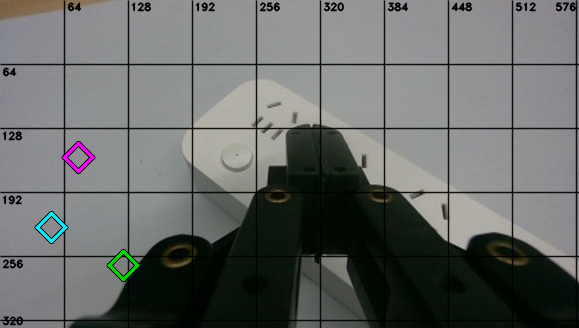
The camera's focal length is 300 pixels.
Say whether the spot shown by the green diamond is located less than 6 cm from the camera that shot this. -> no
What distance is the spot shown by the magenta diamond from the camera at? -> 17.3 cm
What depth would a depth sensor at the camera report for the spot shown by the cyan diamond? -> 15.2 cm
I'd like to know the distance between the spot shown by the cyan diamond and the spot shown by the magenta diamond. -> 4.2 cm
